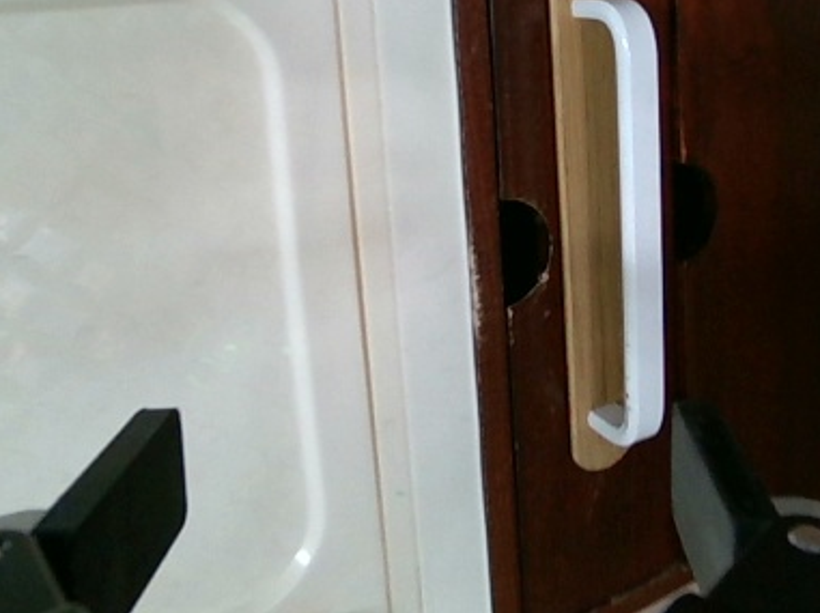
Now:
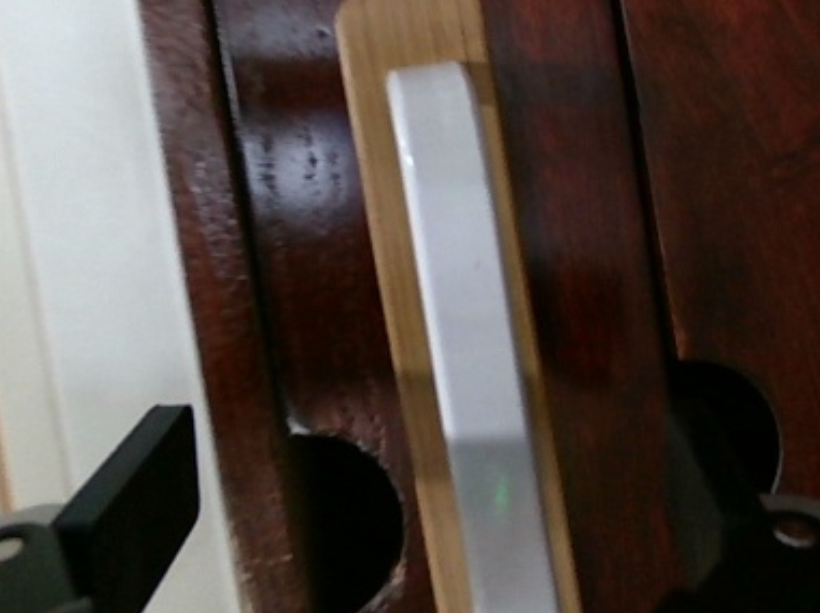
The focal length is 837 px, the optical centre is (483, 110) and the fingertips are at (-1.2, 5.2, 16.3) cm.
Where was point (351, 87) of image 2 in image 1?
[554, 6]
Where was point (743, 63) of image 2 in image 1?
[722, 10]
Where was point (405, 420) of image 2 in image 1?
[560, 193]
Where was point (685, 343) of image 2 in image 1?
[685, 155]
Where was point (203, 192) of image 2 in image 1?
[474, 58]
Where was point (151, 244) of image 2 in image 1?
[443, 86]
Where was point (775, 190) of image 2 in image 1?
[730, 77]
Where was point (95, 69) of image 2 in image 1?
out of view
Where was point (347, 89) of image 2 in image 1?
[551, 7]
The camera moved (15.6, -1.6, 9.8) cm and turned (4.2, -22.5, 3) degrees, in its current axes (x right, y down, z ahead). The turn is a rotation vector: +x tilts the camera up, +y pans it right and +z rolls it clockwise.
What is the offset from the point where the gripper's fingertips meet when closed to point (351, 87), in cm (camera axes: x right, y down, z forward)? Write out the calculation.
Match in image 1: (554, 6)
Lens distortion: small
Without the rotation = (554, 6) rotated by (-4.2, 22.5, -3) degrees = (909, 47)
Shift in x = 909 - 351 = 558 px
Pixels from centre = 909 - 483 = 426 px
Depth = (focal length * move right - pixels from centre * move ahead) / shift = (837 * 15.6 - 426 * 9.8) / 558 = (13057.2 - 4174.8) / 558 = 8882.4 / 558 = 15.9 cm
Right of the camera = (x - centre x) * depth / focal length = (351 - 483) * 15.9 / 837 = -2.5 cm
Down from the camera = (y - centre y) * depth / focal length = (87 - 110) * 15.9 / 837 = -0.4 cm
From the fingertips = (right, down, depth) - fingertips = (-2.5, -0.4, 15.9) - (-1.2, 5.2, 16.3) = (-1.3, -5.6, -0.4) cm
Is that point where the fingertips would close? no
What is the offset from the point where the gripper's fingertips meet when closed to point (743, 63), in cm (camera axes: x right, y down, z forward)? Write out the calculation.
Match in image 1: (722, 10)
Lens distortion: small
Without the rotation = (722, 10) rotated by (-4.2, 22.5, -3) degrees = (1137, 32)
Shift in x = 1137 - 743 = 394 px
Pixels from centre = 1137 - 483 = 654 px
Depth = (focal length * move right - pixels from centre * move ahead) / shift = (837 * 15.6 - 654 * 9.8) / 394 = (13057.2 - 6409.2) / 394 = 6648 / 394 = 16.9 cm
Right of the camera = (x - centre x) * depth / focal length = (743 - 483) * 16.9 / 837 = 5.2 cm
Down from the camera = (y - centre y) * depth / focal length = (63 - 110) * 16.9 / 837 = -0.9 cm
From the fingertips = (right, down, depth) - fingertips = (5.2, -0.9, 16.9) - (-1.2, 5.2, 16.3) = (6.4, -6.1, 0.6) cm
Is that point where the fingertips would close? no
